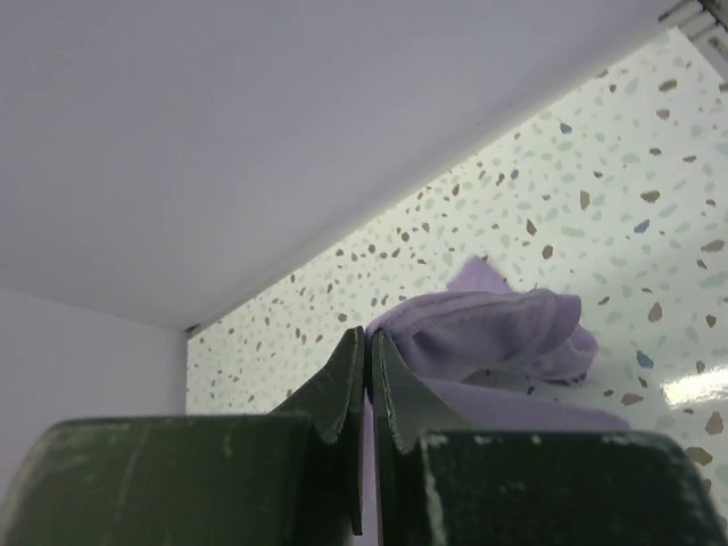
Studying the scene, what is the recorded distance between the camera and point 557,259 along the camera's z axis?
1.869ft

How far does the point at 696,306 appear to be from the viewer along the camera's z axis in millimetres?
462

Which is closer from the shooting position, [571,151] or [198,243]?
[571,151]

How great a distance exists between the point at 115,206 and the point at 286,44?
0.398 meters

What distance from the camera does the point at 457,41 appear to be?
569mm

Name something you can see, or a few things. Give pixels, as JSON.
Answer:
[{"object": "cloth", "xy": [489, 330]}]

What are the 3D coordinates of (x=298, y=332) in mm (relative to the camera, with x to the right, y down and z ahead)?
(-140, 99, 843)

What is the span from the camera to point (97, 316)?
3.223ft

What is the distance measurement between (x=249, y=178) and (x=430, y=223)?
0.981 ft

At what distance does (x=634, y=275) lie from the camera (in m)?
0.508

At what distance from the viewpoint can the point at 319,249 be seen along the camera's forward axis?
87.4 centimetres

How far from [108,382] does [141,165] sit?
0.527 m

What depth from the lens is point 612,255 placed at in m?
0.529

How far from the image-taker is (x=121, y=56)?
51.8 centimetres

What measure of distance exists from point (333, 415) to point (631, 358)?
1.659 ft

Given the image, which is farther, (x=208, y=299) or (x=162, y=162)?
(x=208, y=299)

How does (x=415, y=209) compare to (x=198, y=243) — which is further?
(x=198, y=243)

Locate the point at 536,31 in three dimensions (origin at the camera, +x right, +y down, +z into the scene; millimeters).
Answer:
(211, -322, 574)
